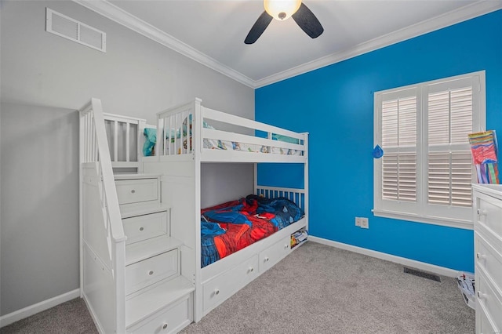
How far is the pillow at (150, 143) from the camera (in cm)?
214.8
